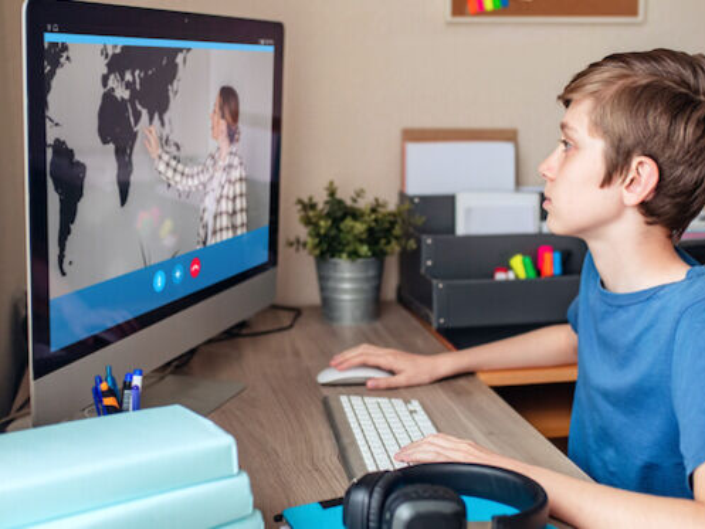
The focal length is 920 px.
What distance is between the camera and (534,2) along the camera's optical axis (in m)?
1.94

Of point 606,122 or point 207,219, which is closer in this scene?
point 606,122

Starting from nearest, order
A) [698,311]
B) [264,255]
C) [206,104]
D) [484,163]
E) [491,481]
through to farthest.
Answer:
1. [491,481]
2. [698,311]
3. [206,104]
4. [264,255]
5. [484,163]

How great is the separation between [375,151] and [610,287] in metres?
0.84

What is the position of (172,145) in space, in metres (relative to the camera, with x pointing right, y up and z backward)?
(-0.25, 0.16, -1.28)

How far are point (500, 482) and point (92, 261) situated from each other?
1.84 feet

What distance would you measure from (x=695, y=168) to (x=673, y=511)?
420 mm

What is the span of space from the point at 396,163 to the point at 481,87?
0.81 ft

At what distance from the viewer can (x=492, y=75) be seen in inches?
77.5

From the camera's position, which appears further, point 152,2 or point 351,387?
point 152,2

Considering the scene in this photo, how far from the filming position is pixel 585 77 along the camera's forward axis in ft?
3.78

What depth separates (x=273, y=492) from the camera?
3.38 feet

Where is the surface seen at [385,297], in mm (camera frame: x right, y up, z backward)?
(71, -71, -2007)

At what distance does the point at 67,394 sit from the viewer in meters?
1.08

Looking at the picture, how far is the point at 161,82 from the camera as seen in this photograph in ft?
4.07

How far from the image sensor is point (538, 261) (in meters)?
1.73

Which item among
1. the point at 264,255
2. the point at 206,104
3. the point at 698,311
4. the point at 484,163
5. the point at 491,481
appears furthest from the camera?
the point at 484,163

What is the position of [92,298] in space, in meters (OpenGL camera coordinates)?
(-0.31, -0.04, -1.13)

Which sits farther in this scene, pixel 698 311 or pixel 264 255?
pixel 264 255

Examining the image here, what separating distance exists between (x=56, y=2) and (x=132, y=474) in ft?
1.77

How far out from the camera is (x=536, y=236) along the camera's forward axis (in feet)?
5.64

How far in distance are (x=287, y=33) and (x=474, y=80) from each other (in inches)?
16.3

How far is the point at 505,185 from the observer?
1.96 m
